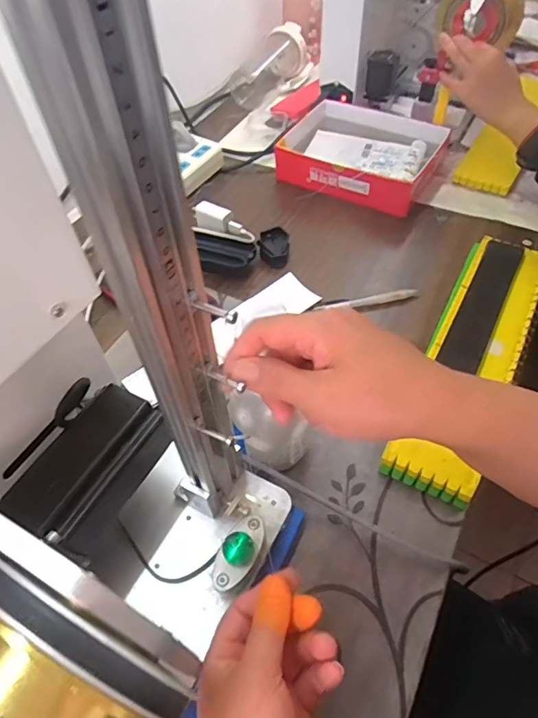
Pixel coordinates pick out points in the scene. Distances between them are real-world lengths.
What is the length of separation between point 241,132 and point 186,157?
147mm

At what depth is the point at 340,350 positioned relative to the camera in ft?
0.866

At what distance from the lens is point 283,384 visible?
27.2 cm

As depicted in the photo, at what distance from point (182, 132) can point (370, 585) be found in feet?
2.098

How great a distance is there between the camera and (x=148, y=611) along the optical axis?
349mm

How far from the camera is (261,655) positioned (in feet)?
0.869

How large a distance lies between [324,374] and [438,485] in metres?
0.203

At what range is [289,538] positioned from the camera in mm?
384

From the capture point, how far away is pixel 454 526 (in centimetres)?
40.0

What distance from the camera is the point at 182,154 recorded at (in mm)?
696

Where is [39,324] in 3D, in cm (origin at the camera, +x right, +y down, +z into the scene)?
(-13.3, -2.0, 27.6)

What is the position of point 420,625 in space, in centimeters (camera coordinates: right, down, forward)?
(11.5, 20.3, 36.2)

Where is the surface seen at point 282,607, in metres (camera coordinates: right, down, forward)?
(0.008, 0.154, 0.295)

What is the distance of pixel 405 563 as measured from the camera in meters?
0.386

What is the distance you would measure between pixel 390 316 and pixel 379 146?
1.010 ft

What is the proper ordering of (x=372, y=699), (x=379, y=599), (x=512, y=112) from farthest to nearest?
1. (x=512, y=112)
2. (x=379, y=599)
3. (x=372, y=699)

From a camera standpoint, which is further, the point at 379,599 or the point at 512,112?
the point at 512,112

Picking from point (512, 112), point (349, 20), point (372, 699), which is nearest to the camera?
point (372, 699)

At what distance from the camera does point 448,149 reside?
729mm

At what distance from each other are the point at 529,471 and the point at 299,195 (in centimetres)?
52.9

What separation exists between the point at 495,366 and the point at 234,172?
19.63 inches

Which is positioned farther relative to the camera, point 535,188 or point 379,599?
point 535,188

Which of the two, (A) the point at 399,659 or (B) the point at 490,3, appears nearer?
(A) the point at 399,659
